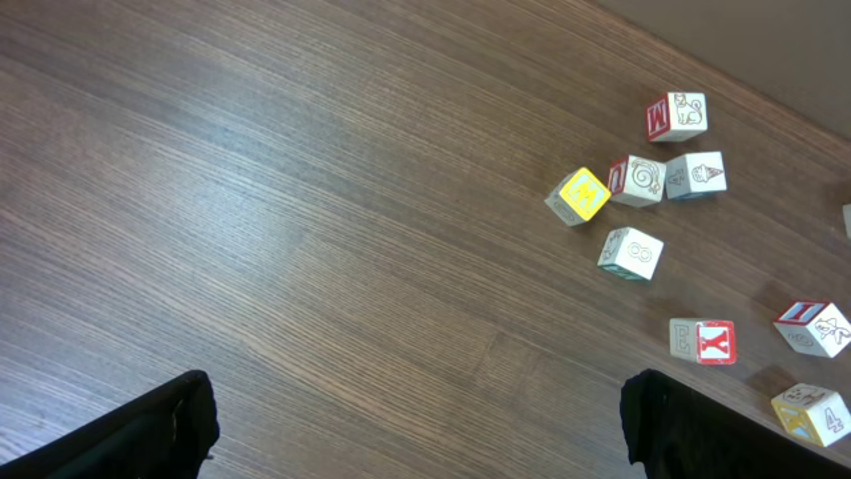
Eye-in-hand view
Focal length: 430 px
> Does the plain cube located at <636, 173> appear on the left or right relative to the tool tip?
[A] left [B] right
[B] right
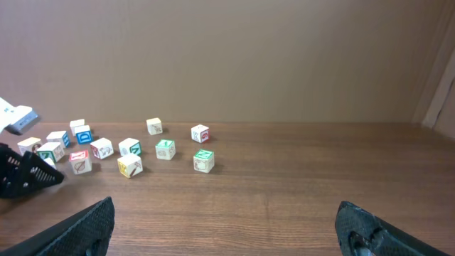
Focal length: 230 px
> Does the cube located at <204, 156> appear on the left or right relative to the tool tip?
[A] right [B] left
[B] left
